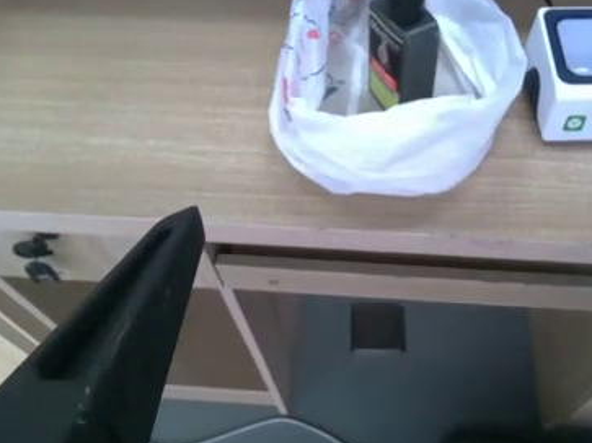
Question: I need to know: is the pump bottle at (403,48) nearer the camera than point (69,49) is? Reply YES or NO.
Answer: YES.

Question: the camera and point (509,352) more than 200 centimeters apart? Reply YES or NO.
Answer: NO.

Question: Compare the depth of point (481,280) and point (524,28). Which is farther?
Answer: Point (524,28).

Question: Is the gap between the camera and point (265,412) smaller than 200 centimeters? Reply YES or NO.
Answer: YES.

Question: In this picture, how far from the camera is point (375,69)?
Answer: 46.5 centimeters.

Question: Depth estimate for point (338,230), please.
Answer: 41.7 centimeters.

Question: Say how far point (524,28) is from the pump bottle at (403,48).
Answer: 21.7 centimeters.

